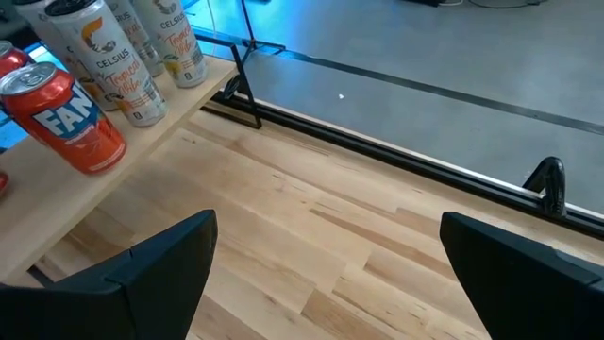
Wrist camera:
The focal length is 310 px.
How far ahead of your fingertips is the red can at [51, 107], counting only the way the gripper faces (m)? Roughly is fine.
approx. 0.20 m
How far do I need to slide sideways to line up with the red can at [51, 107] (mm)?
263 mm to the left
